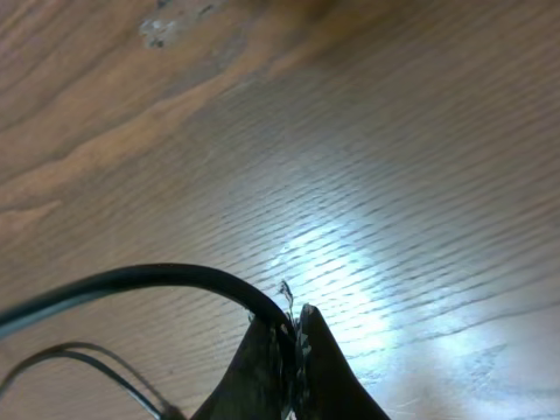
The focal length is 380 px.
**the depth at point x=499, y=191?**
17.6 centimeters

**Camera-to-point x=68, y=211 range?**
22.0 centimeters

**What distance is point x=426, y=247 from the camera at?**
19.2 centimeters

**In the actual world, point x=499, y=191 is how far from point x=289, y=186?**
9.9 centimeters

**If I'm looking through this camera, how far away is point x=400, y=100?**
16.9 centimeters

**Checking: how far is point x=474, y=253 from my camera right now?**
18.9 centimeters

